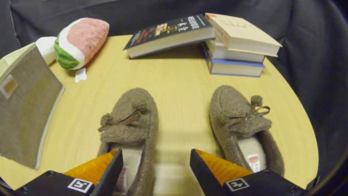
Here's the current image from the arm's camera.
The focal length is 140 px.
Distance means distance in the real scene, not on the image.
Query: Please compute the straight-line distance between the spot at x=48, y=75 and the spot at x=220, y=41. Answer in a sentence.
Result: A string stretched from the spot at x=48, y=75 to the spot at x=220, y=41 would measure 17.2 inches.
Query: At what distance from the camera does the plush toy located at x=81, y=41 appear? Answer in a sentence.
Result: From where the picture was taken, the plush toy located at x=81, y=41 is about 11.9 inches away.
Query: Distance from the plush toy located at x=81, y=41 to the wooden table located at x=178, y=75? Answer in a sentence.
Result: The Euclidean distance from the wooden table located at x=178, y=75 to the plush toy located at x=81, y=41 measures 12.0 inches.
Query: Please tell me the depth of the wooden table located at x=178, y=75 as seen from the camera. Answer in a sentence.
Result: The wooden table located at x=178, y=75 appears at a camera distance of 13.4 inches.
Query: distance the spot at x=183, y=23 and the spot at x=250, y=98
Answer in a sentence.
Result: The vector from the spot at x=183, y=23 to the spot at x=250, y=98 has a length of 12.3 inches.
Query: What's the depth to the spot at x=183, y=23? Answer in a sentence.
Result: Looking through the camera, the spot at x=183, y=23 is about 14.5 inches away.
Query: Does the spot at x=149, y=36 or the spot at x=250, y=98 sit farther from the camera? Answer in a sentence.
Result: Of the spot at x=149, y=36 and the spot at x=250, y=98, the more distant from the viewpoint is the spot at x=149, y=36.
